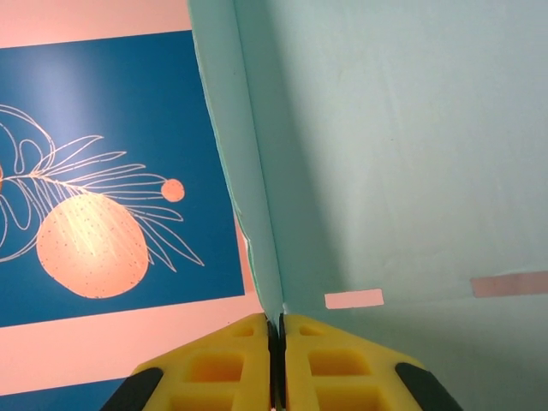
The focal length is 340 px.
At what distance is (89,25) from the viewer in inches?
18.65

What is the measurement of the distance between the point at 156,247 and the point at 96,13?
35.3 cm

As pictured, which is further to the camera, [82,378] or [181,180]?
[82,378]

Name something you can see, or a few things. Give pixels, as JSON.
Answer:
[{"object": "paper box", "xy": [385, 154]}]

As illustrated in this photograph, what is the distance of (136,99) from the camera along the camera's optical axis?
0.498 meters

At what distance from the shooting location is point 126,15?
1.555 feet

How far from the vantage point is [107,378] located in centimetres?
57.9

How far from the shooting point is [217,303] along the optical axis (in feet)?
1.856

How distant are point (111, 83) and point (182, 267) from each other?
0.301 meters

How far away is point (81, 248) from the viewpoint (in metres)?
0.536

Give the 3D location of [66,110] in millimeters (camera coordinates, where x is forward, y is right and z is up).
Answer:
(495, -309, 140)

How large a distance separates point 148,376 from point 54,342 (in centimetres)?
64.4

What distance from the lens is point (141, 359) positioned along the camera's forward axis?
576mm

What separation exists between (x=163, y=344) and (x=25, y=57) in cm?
49.0

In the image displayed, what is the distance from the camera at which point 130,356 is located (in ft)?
1.885

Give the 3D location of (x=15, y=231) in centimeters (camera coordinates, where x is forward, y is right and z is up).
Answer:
(52.6, -40.8, -4.2)

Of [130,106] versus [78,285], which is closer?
[130,106]

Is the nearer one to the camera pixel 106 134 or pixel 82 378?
pixel 106 134
